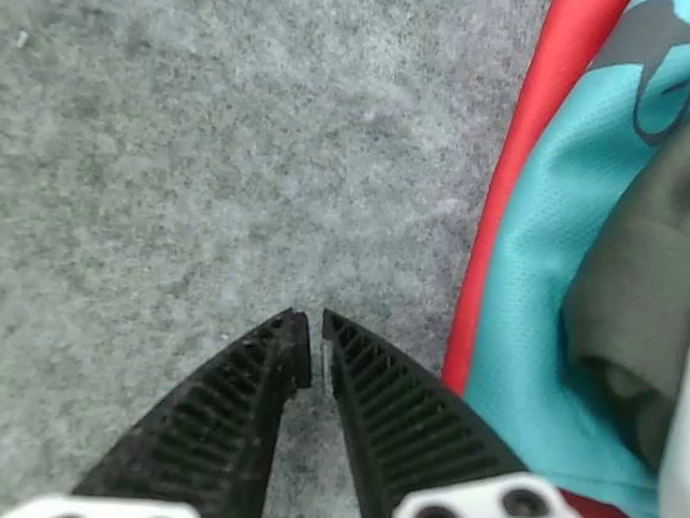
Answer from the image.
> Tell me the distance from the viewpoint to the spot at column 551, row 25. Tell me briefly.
The spot at column 551, row 25 sits about 14 centimetres away.
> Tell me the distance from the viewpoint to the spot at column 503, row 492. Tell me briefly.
The spot at column 503, row 492 sits about 8 centimetres away.
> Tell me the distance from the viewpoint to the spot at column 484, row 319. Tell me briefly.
The spot at column 484, row 319 sits about 12 centimetres away.
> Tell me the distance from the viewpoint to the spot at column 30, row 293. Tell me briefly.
The spot at column 30, row 293 sits about 13 centimetres away.
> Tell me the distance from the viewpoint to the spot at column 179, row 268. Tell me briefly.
The spot at column 179, row 268 sits about 13 centimetres away.
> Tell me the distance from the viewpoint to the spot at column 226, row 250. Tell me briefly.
The spot at column 226, row 250 sits about 13 centimetres away.
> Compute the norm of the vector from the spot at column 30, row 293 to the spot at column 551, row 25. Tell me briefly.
Around 14 centimetres.
